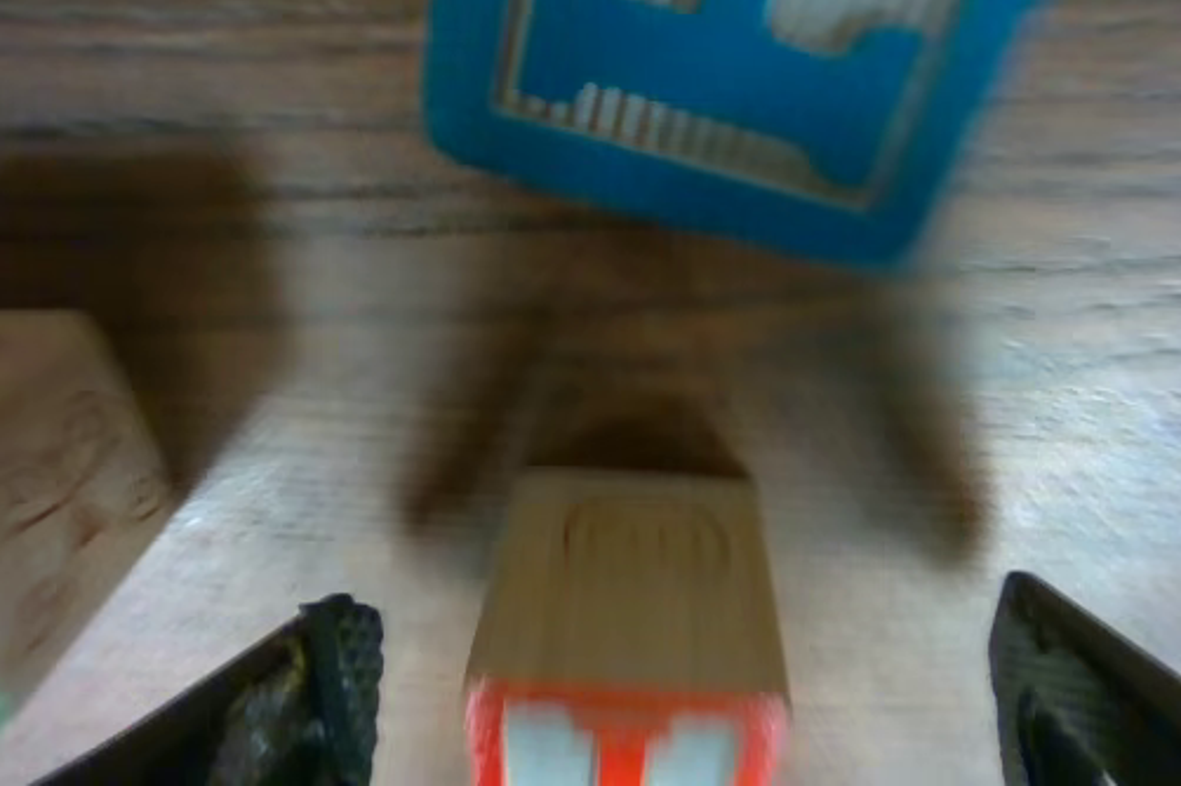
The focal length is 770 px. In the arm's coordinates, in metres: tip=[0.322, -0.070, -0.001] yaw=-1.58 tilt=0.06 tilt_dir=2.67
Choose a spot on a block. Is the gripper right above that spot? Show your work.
Block: at (38, 500)
Spot straight below the gripper: (654, 579)
Offset right in the picture ~ -0.061 m
Offset up in the picture ~ 0.026 m
Picture right, in the arm's axes = (cos(yaw), sin(yaw)) = (cos(-1.58), sin(-1.58)) = (-0.009, -1.000)
Picture up, in the arm's axes = (-sin(yaw), cos(yaw)) = (1.000, -0.009)
Move = offset right * picture right + offset up * picture up = -0.061 * (-0.009, -1.000) + 0.026 * (1.000, -0.009) = (0.027, 0.061) m
Goal = tip + move = (0.322, -0.070) + (0.027, 0.061) = (0.349, -0.009) m
Length of the move = sqrt(0.027**2 + 0.061**2) = 0.067 m
Lined up (within 0.02 m)? 0.067 >= 0.02, so no
